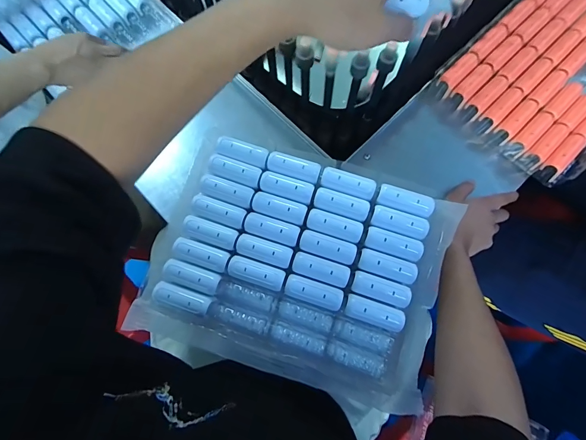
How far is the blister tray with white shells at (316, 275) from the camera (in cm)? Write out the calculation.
Endpoints: (162, 232), (430, 316)
Physical size ~ 38.7 cm
Size in pixels = sqrt((430 - 162)**2 + (316 - 232)**2) = 281 px
Focal length ~ 330 px
Depth = focal length * physical size / size in pixels = 330 * 38.7 / 281 = 45.4 cm
